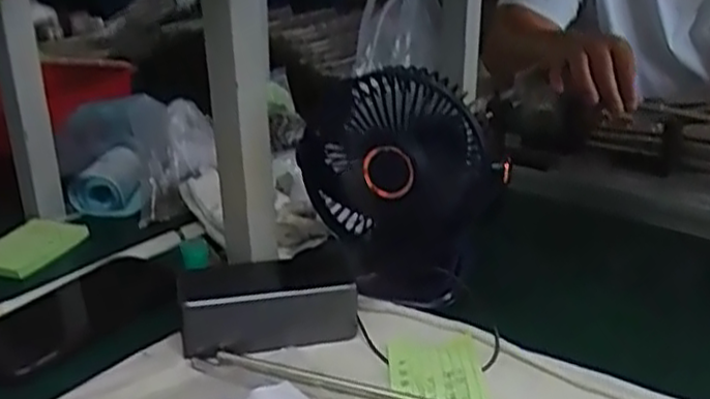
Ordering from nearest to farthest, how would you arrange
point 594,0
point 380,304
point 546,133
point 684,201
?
point 380,304 < point 684,201 < point 546,133 < point 594,0

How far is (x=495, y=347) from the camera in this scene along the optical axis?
556 mm

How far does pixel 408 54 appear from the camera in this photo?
774 mm

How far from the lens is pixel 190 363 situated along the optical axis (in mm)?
547

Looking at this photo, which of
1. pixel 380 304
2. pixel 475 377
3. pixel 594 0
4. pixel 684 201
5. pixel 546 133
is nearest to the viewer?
pixel 475 377

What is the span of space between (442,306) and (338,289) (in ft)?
0.339

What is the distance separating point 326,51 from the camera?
1.288 metres

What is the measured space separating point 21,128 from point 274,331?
0.356 meters

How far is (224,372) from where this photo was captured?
1.778 ft

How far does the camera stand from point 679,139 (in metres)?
0.831

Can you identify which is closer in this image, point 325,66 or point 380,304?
point 380,304

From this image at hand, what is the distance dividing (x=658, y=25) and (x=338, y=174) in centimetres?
83.0

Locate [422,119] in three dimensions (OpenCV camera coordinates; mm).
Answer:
(54, -64, 602)

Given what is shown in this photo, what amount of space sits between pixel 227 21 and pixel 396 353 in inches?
10.50

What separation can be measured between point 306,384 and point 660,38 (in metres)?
0.978

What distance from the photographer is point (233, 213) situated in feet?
2.164

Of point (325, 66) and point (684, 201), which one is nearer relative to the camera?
point (684, 201)

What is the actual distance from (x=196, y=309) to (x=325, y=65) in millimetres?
785

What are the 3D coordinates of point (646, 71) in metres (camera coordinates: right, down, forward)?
(0.482, -0.211, 1.246)

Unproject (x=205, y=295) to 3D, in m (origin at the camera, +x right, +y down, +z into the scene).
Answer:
(-0.110, 0.070, 0.555)

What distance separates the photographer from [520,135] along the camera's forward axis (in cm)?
94.5

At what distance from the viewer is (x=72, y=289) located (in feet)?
2.110

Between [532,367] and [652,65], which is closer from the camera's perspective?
[532,367]
